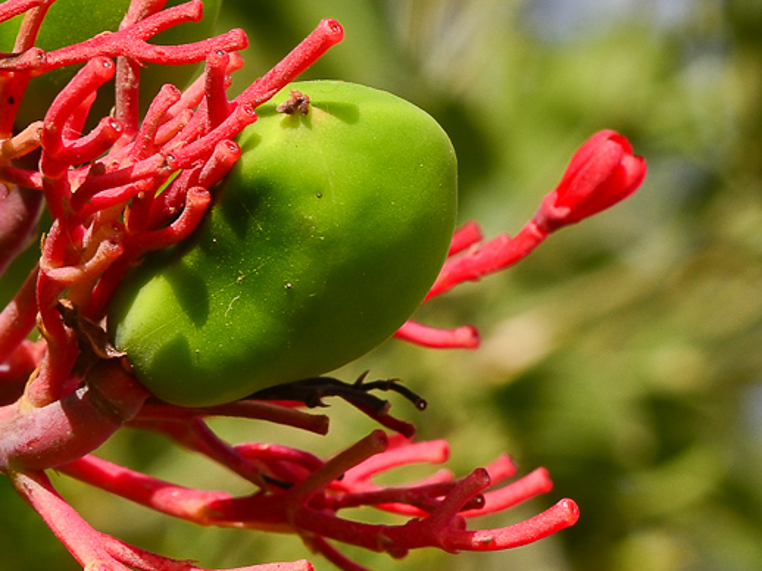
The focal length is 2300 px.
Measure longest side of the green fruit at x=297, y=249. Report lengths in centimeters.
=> 2.4
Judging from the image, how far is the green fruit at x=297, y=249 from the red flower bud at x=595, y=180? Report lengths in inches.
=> 0.9
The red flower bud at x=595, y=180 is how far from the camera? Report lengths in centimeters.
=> 15.2
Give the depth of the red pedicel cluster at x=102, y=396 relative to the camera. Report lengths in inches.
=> 5.7
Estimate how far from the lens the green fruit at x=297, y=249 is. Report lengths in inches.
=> 5.5
